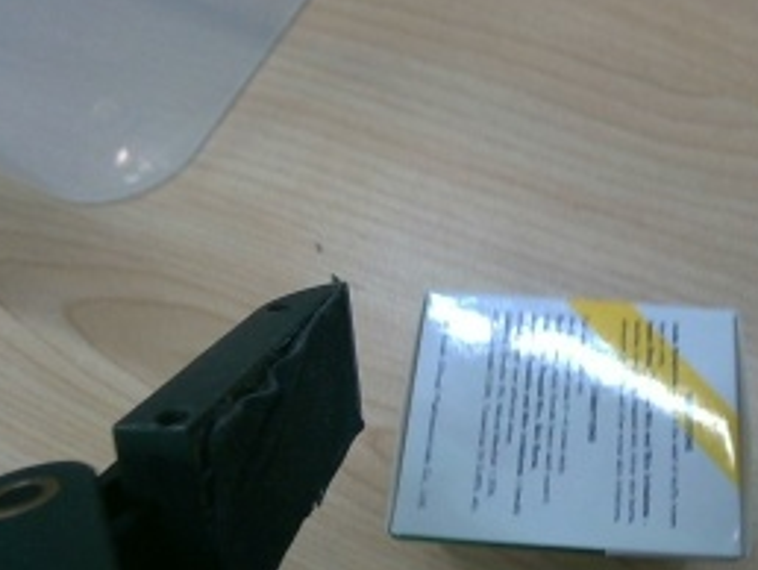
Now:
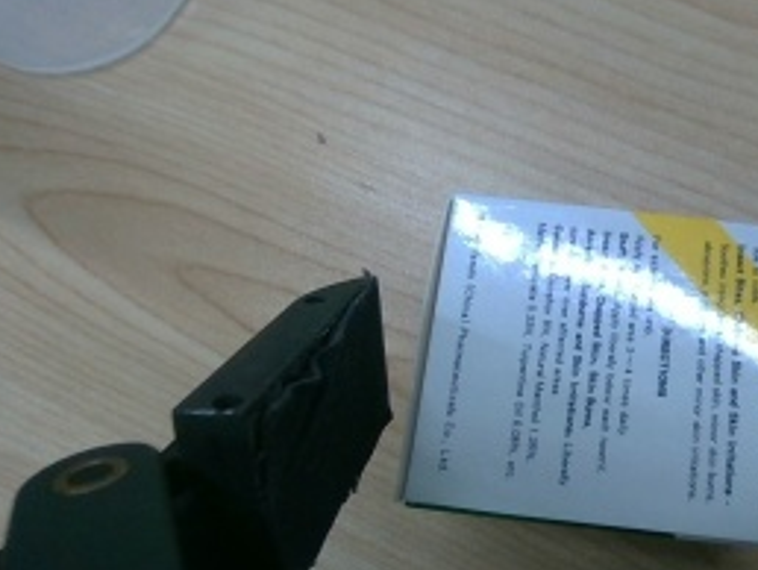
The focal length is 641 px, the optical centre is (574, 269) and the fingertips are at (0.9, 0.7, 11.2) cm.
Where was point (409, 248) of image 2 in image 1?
[393, 336]
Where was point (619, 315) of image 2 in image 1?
[557, 379]
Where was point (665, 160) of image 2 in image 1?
[605, 254]
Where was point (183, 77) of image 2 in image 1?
[203, 201]
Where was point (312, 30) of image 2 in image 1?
[312, 159]
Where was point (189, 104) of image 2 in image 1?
[207, 223]
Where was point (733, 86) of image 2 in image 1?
[659, 192]
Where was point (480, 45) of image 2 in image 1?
[450, 167]
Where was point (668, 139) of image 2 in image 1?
[608, 237]
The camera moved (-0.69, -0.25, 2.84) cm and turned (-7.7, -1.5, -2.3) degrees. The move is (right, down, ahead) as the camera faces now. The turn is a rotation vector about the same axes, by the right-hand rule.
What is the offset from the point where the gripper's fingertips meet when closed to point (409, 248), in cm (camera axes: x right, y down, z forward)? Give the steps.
Same point in image 1: (393, 336)
Lens distortion: small
Without the rotation = (393, 336) rotated by (7.7, 1.5, 2.3) degrees = (411, 243)
Shift in y = 243 - 248 = -5 px, too small to triangulate
Depth by eye ≈ 14.0 cm
Right of the camera = (x - centre x) * depth / focal length = (409 - 574) * 14.0 / 641 = -3.6 cm
Down from the camera = (y - centre y) * depth / focal length = (248 - 269) * 14.0 / 641 = -0.5 cm
Offset = (right, down, depth) - fingertips = (-3.6, -0.5, 14.0) - (0.9, 0.7, 11.2) = (-4.5, -1.2, 2.8) cm
Between the fingers? no
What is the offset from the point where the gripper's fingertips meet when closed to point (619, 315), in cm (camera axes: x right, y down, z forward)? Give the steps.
Same point in image 1: (557, 379)
Lens distortion: small
Without the rotation = (557, 379) rotated by (7.7, 1.5, 2.3) degrees = (571, 291)
Shift in x = 571 - 619 = -48 px
Pixels from centre = 571 - 574 = -3 px
Depth = (focal length * move right - pixels from centre * move ahead) / shift = (641 * (-0.69) - (-3) * 2.84) / (-48) = (-442.29 - (-8.52)) / (-48) = -433.77 / (-48) = 9.0 cm
Right of the camera = (x - centre x) * depth / focal length = (619 - 574) * 9.0 / 641 = 0.6 cm
Down from the camera = (y - centre y) * depth / focal length = (315 - 269) * 9.0 / 641 = 0.6 cm
Offset = (right, down, depth) - fingertips = (0.6, 0.6, 9.0) - (0.9, 0.7, 11.2) = (-0.3, -0.1, -2.2) cm
Between the fingers? yes
